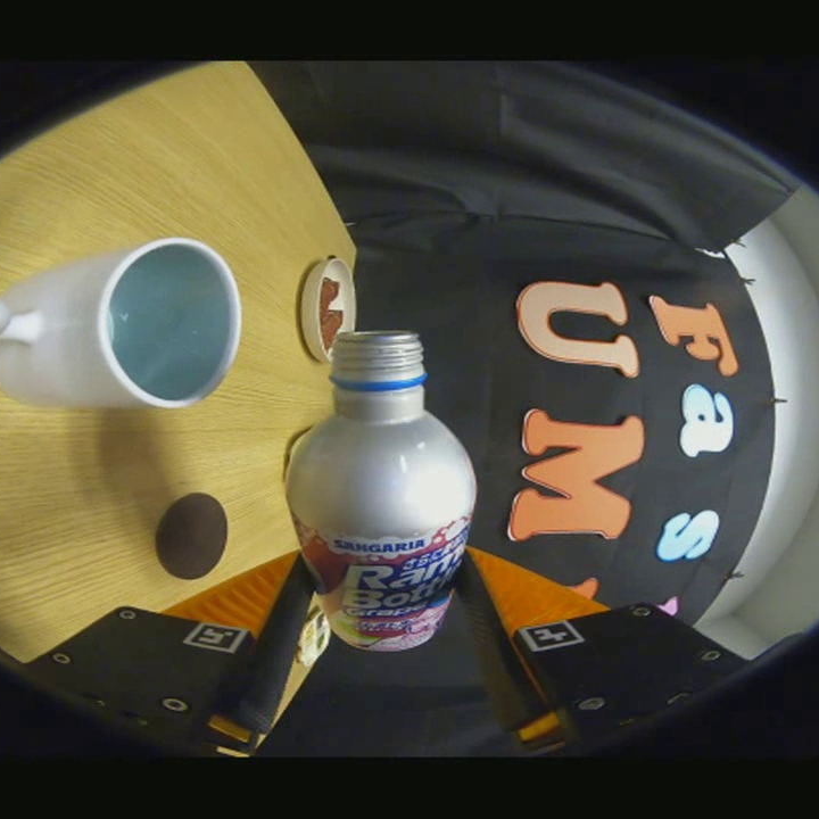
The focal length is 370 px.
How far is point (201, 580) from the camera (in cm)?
31.0
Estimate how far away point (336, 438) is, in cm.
10.8
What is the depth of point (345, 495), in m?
0.102
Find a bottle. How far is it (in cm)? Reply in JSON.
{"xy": [382, 479], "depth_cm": 10.1}
